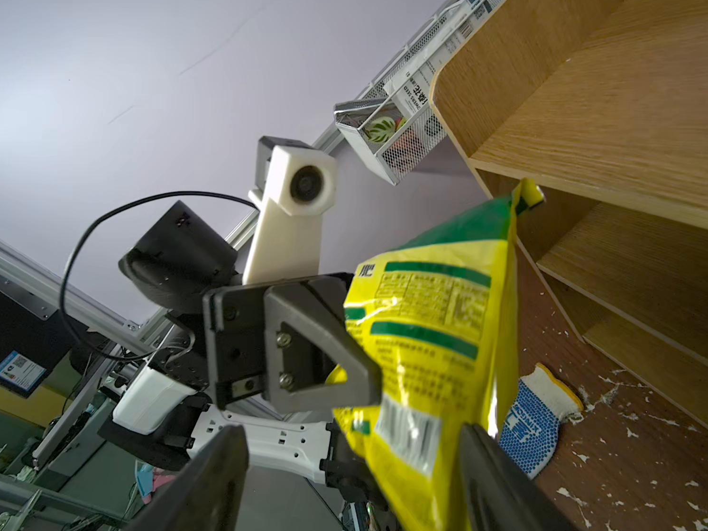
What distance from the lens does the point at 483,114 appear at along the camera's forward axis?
29.6 cm

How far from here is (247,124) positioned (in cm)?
56.1

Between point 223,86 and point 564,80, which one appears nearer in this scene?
point 564,80

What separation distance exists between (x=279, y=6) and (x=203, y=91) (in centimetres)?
17.6

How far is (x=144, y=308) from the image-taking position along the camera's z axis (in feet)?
2.08

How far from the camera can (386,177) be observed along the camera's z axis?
20.05 inches

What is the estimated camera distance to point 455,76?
280 millimetres

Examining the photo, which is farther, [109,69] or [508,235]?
[109,69]

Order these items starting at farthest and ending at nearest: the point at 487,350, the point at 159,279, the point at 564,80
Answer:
the point at 564,80, the point at 159,279, the point at 487,350

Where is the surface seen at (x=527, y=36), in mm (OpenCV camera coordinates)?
(150, -185, 279)

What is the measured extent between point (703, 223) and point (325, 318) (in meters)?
0.18

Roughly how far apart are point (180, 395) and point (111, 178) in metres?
0.40

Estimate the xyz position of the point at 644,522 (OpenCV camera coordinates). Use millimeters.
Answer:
(283, 234, 317)

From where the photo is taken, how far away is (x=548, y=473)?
15.31 inches

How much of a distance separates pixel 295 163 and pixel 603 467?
44.9 centimetres

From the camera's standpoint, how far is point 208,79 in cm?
52.4

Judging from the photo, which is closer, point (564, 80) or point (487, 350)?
point (487, 350)

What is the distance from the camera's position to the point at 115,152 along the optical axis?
1.734 feet

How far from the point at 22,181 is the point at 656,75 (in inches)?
31.63

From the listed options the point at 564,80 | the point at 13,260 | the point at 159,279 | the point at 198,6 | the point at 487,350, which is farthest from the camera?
the point at 13,260

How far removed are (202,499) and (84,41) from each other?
0.65m

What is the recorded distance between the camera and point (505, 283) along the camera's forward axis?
0.10 m

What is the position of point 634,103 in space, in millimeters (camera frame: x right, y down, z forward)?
(182, -98, 211)
